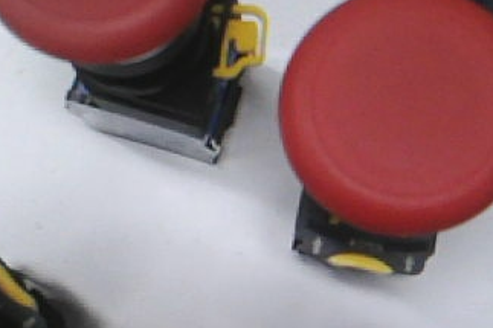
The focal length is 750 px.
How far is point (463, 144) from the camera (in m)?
0.11
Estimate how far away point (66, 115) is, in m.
0.19
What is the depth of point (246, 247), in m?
0.18
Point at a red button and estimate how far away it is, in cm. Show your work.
Position in the image: (406, 101)
Endpoints: (352, 1), (462, 221)
Size in the image = √((462 - 352)² + (221 - 1)²) = 246 px
Real size ≈ 3.7 cm
Distance from the camera = focal length × real size / size in the image = 750 × 3.7 / 246 = 11.3 cm
